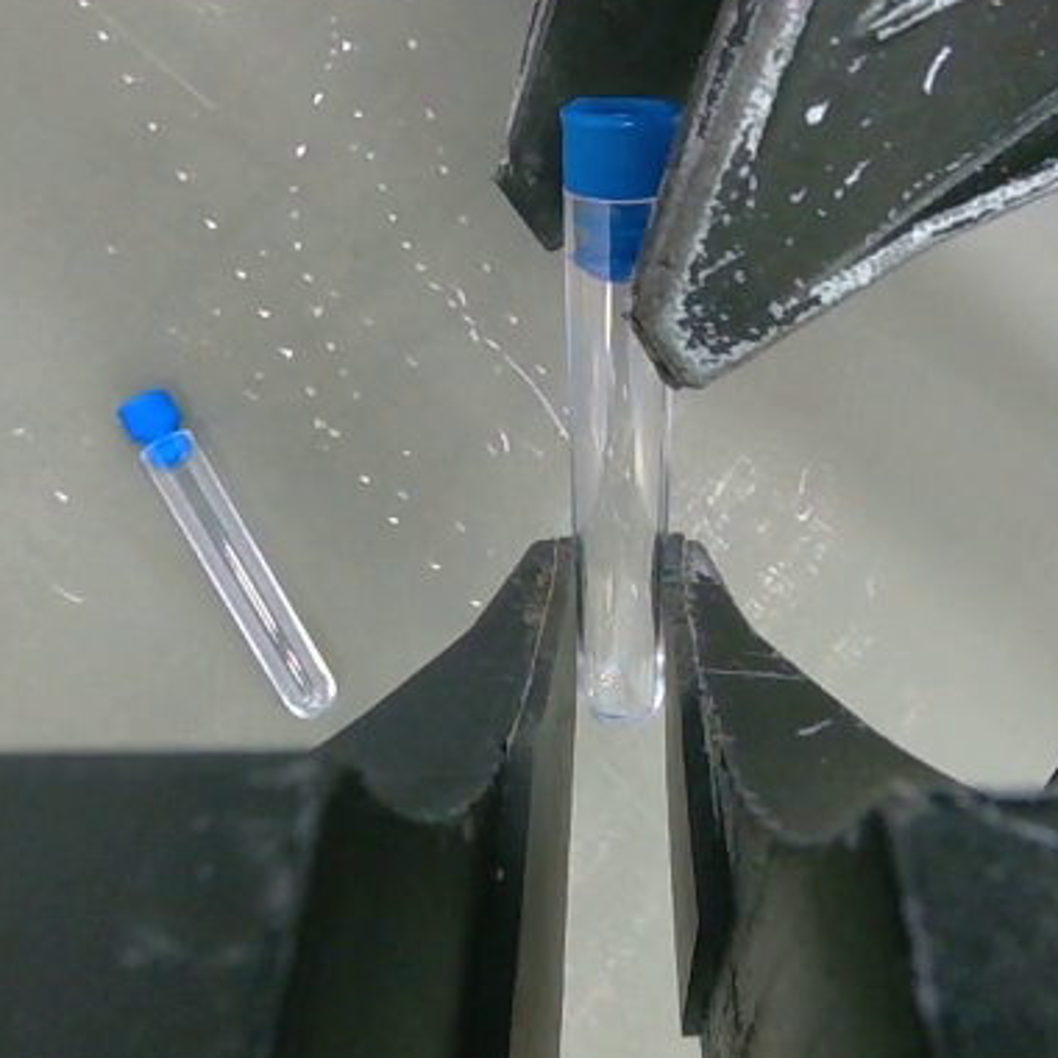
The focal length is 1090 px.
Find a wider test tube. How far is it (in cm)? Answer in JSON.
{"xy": [613, 137], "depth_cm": 11.4}
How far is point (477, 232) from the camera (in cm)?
29.6
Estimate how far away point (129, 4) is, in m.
0.287
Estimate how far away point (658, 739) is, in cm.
28.3
